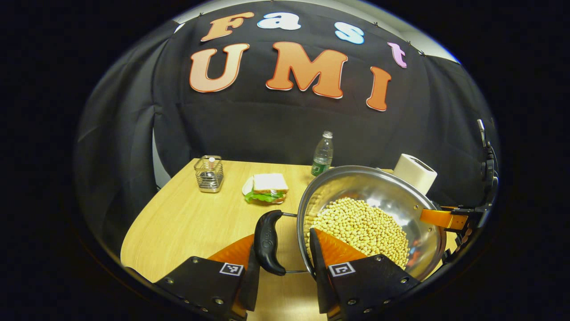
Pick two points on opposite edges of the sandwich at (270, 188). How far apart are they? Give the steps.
Actual span ≈ 11.1 cm
Endpoints: (251, 188), (288, 188)
Span in the image = 288 - 251 = 37 px
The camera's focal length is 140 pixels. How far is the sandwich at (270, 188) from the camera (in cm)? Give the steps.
Distance = focal length × actual span / span in the image = 140 × 11.1 / 37 = 42.0 cm
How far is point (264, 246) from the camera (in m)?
0.091
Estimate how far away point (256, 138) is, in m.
0.650
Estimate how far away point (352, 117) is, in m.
0.602
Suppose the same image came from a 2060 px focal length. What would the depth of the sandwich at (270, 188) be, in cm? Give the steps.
Distance = focal length × actual span / span in the image = 2060 × 11.1 / 37 = 618.0 cm
